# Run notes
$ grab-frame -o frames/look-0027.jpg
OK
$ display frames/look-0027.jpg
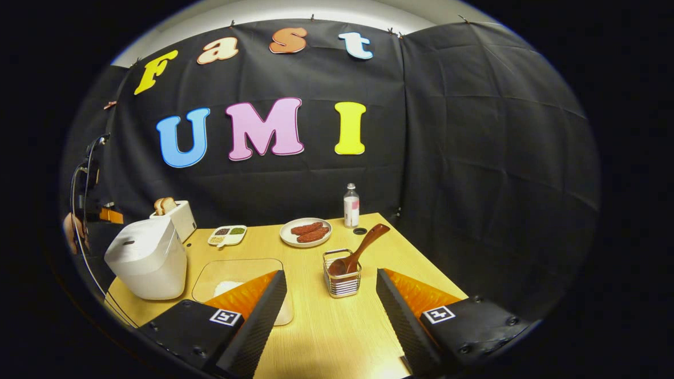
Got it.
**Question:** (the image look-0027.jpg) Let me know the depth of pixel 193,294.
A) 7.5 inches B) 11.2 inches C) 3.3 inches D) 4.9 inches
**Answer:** B)

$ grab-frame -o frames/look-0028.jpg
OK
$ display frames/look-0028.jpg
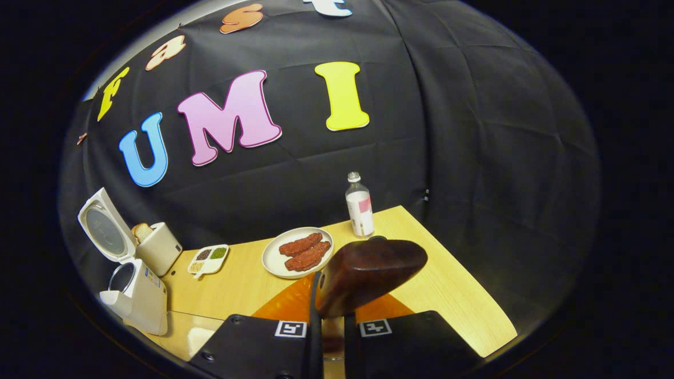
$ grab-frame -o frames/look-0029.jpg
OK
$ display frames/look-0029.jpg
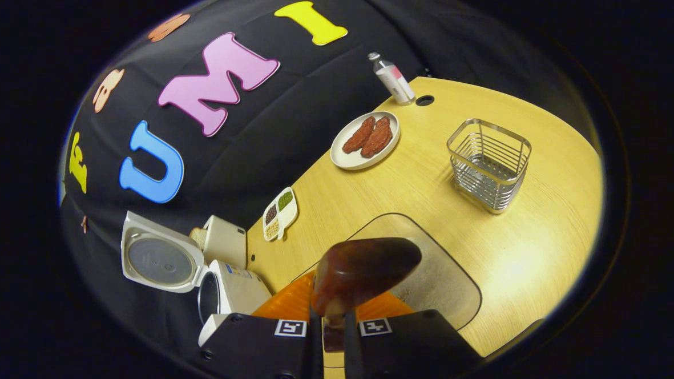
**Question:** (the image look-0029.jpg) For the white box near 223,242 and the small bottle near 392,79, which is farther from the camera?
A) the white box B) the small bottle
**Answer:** A)

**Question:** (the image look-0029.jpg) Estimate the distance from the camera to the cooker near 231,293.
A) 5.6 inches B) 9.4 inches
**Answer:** B)

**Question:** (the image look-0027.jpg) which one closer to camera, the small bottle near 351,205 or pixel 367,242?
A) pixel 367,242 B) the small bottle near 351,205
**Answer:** A)

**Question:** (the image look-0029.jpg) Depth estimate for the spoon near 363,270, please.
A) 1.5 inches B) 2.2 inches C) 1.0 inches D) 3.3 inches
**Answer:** B)

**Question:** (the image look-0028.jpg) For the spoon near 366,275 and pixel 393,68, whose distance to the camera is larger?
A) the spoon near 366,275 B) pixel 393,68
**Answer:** B)

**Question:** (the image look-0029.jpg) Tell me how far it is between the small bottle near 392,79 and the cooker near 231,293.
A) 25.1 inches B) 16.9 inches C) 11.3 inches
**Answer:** A)

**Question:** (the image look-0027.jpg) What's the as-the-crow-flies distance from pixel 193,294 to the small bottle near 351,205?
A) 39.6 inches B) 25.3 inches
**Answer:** B)

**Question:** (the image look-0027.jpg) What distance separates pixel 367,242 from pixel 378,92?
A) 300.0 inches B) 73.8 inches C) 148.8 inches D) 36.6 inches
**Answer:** D)

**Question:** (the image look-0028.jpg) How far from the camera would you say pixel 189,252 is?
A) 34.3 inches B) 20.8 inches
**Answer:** B)

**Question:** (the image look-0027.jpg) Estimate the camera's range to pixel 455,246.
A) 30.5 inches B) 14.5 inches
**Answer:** A)

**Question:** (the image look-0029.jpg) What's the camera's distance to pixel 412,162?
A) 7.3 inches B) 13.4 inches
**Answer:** B)

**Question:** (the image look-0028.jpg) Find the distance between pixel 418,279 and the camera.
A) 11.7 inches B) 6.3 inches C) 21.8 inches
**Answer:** A)

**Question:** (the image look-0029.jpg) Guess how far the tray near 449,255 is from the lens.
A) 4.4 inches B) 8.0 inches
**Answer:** B)

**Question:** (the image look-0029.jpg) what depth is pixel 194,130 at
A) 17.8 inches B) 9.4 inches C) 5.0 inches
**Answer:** A)

